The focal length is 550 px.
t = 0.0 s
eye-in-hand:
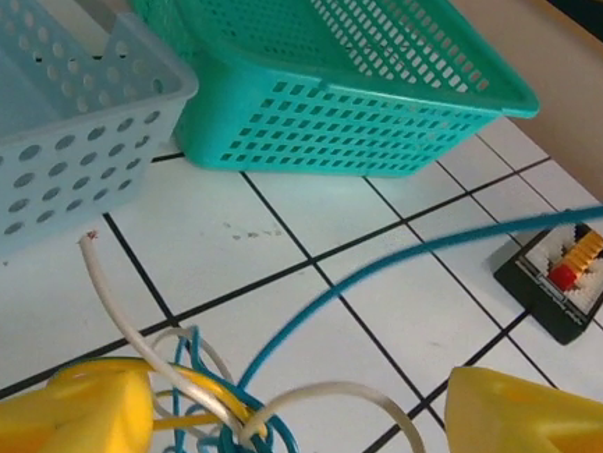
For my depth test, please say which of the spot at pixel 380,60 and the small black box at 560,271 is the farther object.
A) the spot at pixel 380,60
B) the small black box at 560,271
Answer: A
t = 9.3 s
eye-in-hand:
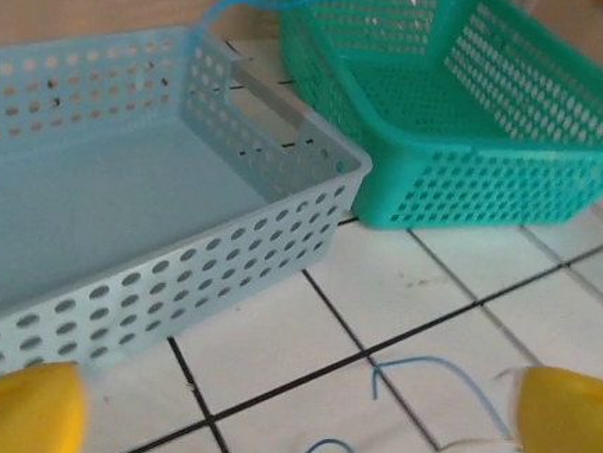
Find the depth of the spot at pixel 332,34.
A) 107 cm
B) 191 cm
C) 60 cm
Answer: C
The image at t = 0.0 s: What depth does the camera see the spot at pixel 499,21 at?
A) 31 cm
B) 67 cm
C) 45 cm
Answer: B
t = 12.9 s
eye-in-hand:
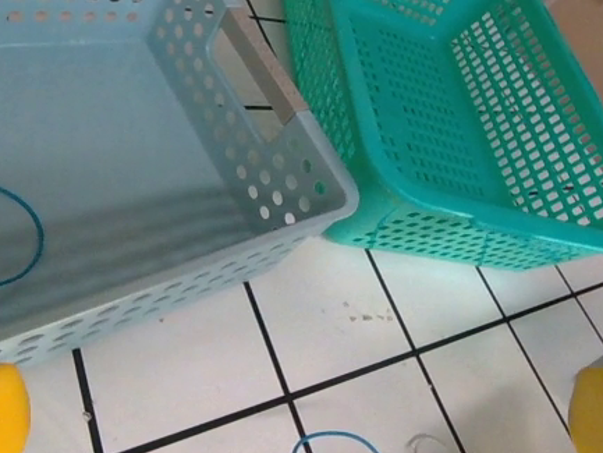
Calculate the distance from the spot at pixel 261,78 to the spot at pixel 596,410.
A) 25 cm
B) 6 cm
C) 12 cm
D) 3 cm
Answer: A
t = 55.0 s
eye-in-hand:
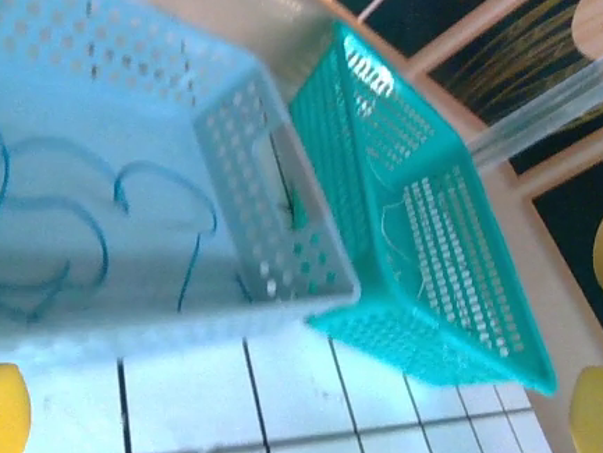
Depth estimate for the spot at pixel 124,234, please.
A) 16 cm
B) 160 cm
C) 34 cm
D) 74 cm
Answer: C
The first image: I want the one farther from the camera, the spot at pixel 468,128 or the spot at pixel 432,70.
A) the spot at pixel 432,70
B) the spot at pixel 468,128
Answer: A
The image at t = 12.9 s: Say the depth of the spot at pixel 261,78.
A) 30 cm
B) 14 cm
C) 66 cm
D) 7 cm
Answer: A
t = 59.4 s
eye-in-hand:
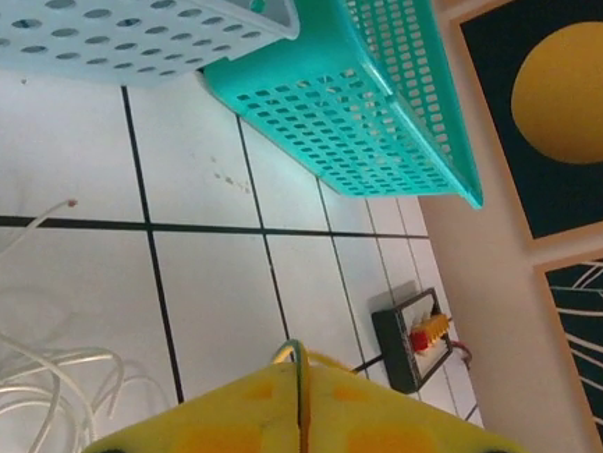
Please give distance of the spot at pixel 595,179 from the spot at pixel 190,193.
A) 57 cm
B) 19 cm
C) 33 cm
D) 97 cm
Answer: A
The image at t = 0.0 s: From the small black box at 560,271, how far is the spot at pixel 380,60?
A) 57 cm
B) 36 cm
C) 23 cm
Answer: C
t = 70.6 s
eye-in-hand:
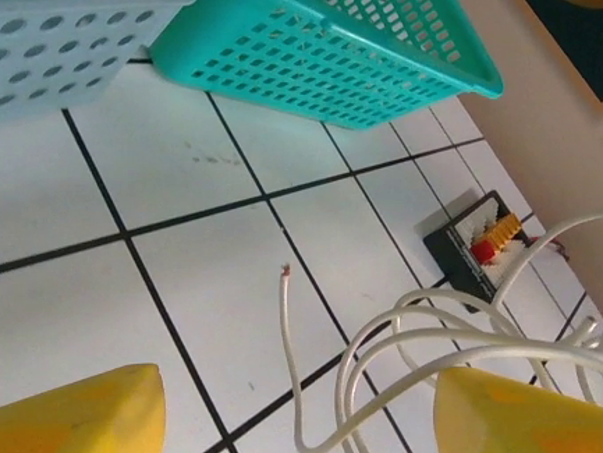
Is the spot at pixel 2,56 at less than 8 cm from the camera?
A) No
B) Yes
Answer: A
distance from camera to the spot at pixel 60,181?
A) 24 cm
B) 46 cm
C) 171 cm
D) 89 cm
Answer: A
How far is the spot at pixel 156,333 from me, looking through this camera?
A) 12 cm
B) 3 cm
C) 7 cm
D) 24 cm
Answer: D
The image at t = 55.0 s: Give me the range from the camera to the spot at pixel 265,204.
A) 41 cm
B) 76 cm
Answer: A
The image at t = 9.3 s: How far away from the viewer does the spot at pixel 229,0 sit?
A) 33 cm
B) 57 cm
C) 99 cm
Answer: B
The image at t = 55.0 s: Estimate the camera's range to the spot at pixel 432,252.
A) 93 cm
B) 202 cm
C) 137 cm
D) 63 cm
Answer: D
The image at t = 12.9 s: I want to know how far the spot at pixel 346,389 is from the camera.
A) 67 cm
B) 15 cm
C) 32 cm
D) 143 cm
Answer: C
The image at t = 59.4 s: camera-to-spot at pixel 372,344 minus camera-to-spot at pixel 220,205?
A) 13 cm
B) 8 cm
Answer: A
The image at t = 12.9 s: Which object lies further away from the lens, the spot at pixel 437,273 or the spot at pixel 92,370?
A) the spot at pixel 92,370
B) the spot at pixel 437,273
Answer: B
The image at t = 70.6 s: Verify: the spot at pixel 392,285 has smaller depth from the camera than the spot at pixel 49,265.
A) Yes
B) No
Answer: B
